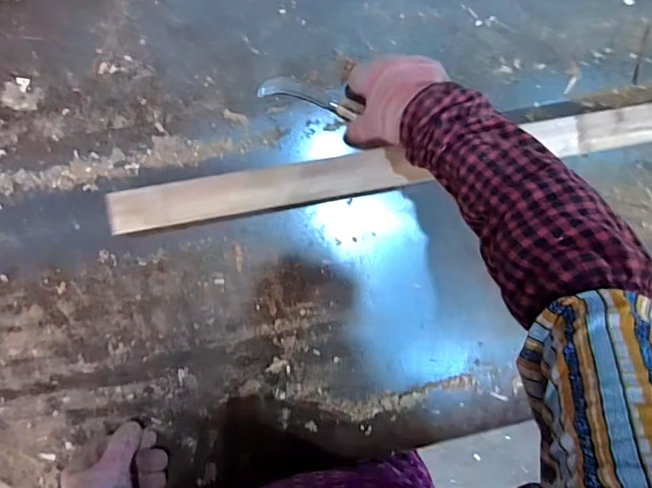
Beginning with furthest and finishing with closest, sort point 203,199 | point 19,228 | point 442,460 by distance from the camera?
point 442,460, point 19,228, point 203,199

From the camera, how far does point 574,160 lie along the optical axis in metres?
0.601

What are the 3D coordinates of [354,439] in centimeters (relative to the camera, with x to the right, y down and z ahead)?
(3.5, 23.6, 59.0)

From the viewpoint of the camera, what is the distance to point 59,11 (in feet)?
1.900

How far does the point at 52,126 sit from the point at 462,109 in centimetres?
46.7

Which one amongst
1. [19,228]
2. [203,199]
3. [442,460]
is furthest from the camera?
[442,460]

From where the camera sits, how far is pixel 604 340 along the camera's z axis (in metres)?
0.280

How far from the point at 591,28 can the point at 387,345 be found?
49.3 centimetres

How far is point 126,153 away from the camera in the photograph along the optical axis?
0.586m

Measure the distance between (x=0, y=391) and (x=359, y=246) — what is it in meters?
0.442

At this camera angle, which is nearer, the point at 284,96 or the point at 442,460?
the point at 284,96

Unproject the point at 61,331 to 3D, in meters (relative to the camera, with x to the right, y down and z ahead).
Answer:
(-0.304, 0.101, 0.585)

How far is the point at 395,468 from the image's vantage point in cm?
58.5

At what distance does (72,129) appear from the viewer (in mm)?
584

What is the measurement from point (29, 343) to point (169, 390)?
0.166 meters

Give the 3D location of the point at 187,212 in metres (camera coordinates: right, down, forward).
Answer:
(-0.144, -0.033, 0.520)

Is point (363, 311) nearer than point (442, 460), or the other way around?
point (363, 311)

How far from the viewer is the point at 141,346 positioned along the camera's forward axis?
0.586 meters

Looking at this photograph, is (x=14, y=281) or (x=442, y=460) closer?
(x=14, y=281)

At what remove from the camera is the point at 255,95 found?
1.927ft

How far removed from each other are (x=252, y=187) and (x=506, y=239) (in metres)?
0.272

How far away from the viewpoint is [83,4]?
580 millimetres

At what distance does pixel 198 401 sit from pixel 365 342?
0.209 meters
